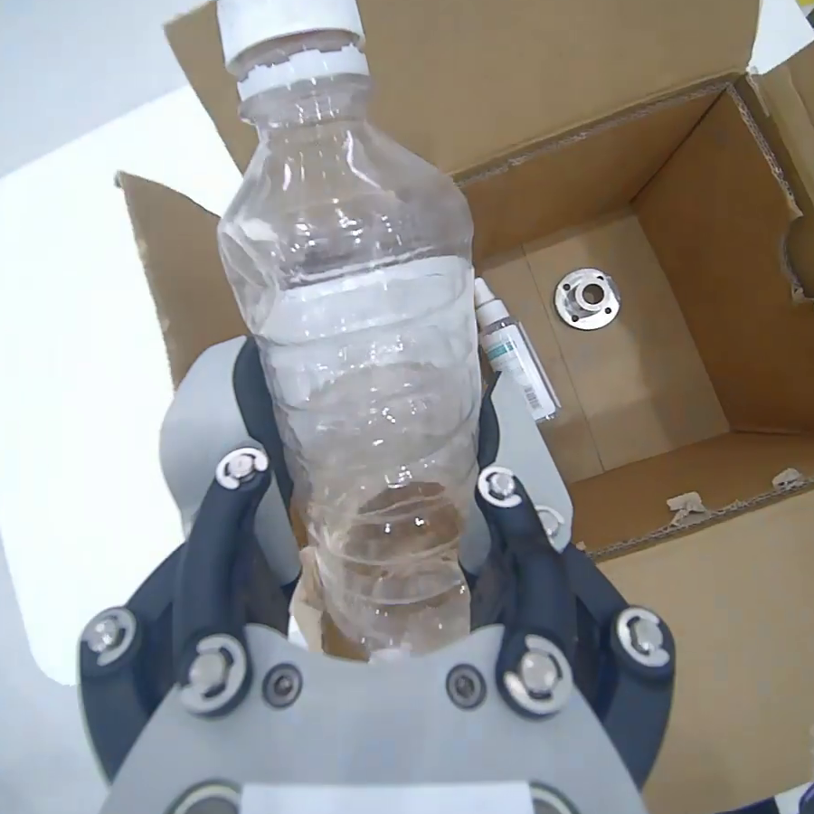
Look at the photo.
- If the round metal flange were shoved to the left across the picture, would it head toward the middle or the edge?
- The middle.
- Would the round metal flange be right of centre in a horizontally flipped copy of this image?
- No.
